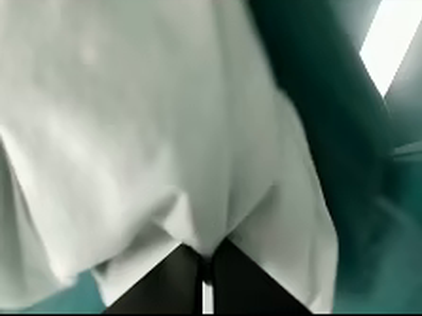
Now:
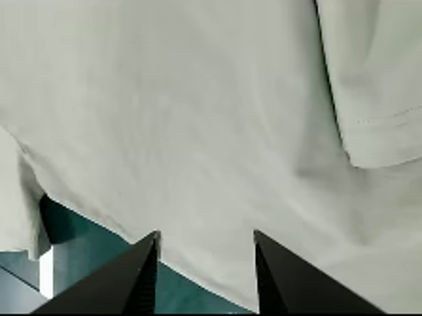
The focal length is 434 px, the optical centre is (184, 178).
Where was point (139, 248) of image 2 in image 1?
on the gripper
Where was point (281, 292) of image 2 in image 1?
on the gripper
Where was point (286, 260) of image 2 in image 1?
on the gripper
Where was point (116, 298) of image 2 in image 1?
on the gripper
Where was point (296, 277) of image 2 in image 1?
on the gripper
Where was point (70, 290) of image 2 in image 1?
on the gripper
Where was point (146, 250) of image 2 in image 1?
on the gripper
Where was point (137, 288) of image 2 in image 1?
on the gripper
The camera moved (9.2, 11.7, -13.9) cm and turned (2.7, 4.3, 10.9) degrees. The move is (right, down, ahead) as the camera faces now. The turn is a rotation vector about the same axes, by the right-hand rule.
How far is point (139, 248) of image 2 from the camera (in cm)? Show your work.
Same point in image 1: it moves with the camera, so can't triangulate
Depth: about 14.8 cm
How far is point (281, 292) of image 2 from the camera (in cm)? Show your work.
Same point in image 1: it moves with the camera, so can't triangulate
Depth: about 12.4 cm
